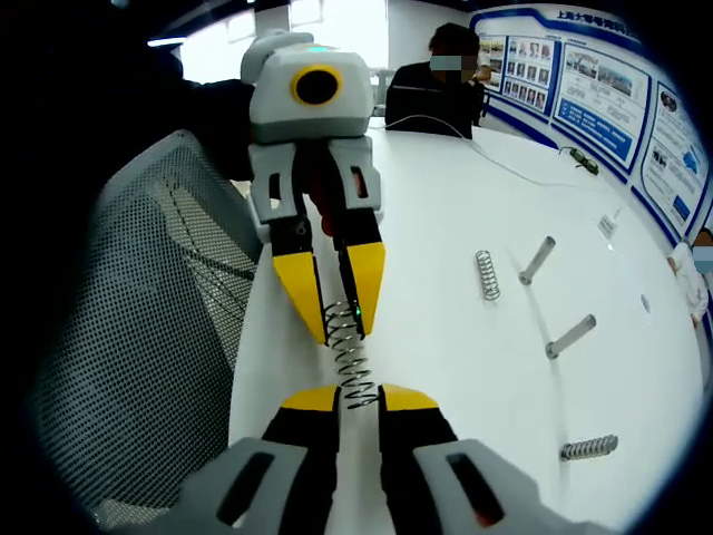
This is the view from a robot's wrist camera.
In this image, is the surface at (303, 353) over 9 centimetres away from the camera?
Yes
If I'm looking through this camera, how far away is the surface at (490, 194)?
30.7 centimetres, roughly.
What's the depth of the surface at (497, 172) in this frame?
Maybe 36.4 centimetres.
What's the distance from my viewpoint to the surface at (553, 225)?
Its depth is about 26.8 centimetres.
